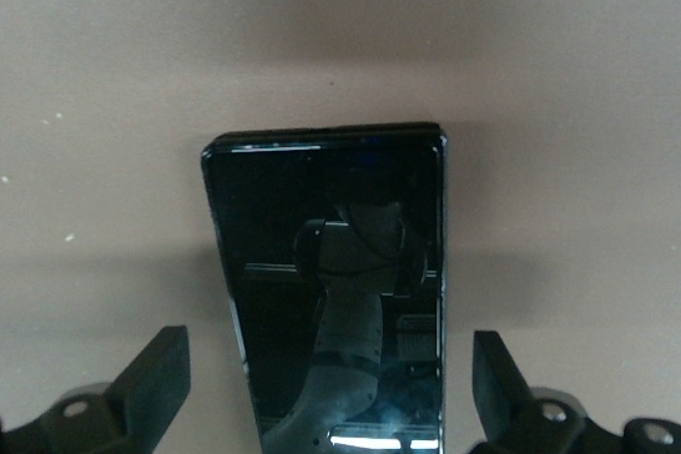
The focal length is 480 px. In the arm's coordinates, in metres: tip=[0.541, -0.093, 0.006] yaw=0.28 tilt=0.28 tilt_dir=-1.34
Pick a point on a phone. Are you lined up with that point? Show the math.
Phone: pixel (327, 276)
Where the gripper would land: (335, 341)
Error right in the picture ≈ -0.002 m
Error up in the picture ≈ 0.027 m
Picture right, in the arm's axes = (cos(yaw), sin(yaw)) = (cos(0.28), sin(0.28)) = (0.961, 0.276)
Picture up, in the arm's axes = (-sin(yaw), cos(yaw)) = (-0.276, 0.961)
Move = error right × picture right + error up × picture up = -0.002 × (0.961, 0.276) + 0.027 × (-0.276, 0.961) = (-0.009, 0.025) m
Goal = tip + move = (0.541, -0.093) + (-0.009, 0.025) = (0.532, -0.068) m
Distance to move = √((-0.009)² + 0.025²) = 0.027 m
Lined up (within 0.02 m)? 0.027 ≥ 0.02, so no
